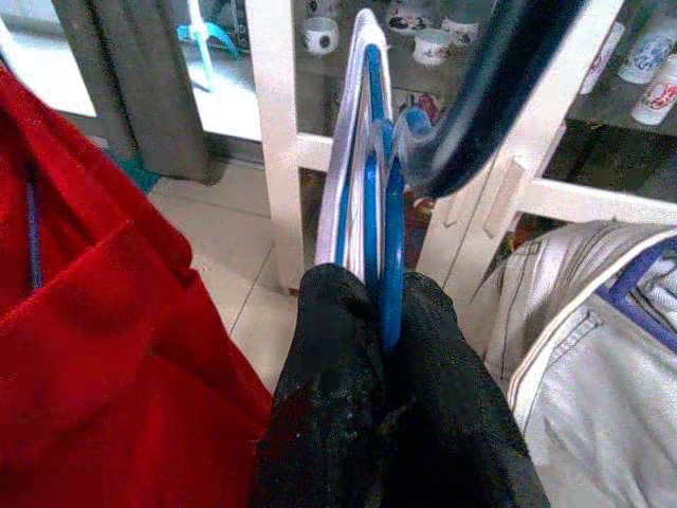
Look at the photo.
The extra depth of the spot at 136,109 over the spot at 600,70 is 0.535 metres.
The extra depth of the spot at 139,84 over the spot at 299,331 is 1.010 metres.
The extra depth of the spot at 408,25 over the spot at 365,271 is 0.609 metres.
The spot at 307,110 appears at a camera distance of 0.735 metres.
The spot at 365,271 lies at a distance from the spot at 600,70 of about 0.700 metres.
